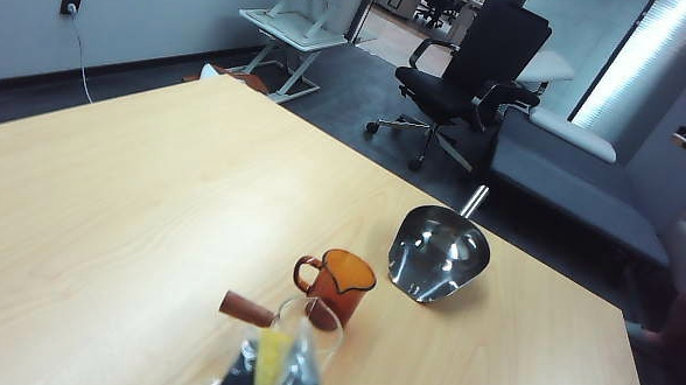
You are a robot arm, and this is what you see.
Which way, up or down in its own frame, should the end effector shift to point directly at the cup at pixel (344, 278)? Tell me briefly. It's down.
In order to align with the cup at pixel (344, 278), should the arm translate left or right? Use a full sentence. From the hand's current position, the cup at pixel (344, 278) is to the right.
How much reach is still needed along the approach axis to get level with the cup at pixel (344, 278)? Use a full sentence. The cup at pixel (344, 278) lies ahead of the gripper tips, along the gripper axis, by 328 millimetres.
